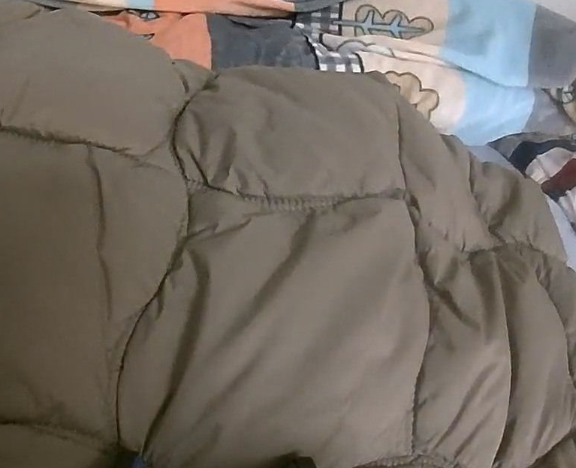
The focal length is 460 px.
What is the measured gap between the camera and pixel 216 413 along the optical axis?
0.106 meters

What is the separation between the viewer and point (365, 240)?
145 millimetres

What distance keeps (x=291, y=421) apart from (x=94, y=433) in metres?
0.050

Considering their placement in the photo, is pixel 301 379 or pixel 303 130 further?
pixel 303 130

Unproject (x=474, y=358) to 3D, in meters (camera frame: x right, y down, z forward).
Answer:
(0.062, 0.037, 0.139)

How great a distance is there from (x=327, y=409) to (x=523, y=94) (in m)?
0.567

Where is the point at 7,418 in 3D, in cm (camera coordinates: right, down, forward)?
(-6.5, 4.1, 8.7)

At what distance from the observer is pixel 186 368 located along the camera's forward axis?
0.110m

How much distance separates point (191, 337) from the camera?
0.114 meters

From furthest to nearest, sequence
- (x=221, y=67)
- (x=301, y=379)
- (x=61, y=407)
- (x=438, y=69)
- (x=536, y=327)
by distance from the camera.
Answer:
(x=438, y=69), (x=221, y=67), (x=536, y=327), (x=301, y=379), (x=61, y=407)

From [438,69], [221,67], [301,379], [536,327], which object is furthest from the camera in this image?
[438,69]

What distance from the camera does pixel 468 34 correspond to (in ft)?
1.756

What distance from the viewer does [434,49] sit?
0.524 meters

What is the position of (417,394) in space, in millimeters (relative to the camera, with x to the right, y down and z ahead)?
(40, 46, 130)

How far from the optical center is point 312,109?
0.577 ft

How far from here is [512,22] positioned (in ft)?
1.748

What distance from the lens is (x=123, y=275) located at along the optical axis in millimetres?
120

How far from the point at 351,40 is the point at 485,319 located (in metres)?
0.462

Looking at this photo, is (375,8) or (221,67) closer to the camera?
(221,67)

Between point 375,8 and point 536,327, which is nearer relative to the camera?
point 536,327

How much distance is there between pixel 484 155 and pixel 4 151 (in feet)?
2.002

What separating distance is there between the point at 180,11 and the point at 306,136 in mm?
440

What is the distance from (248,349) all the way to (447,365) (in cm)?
6.6
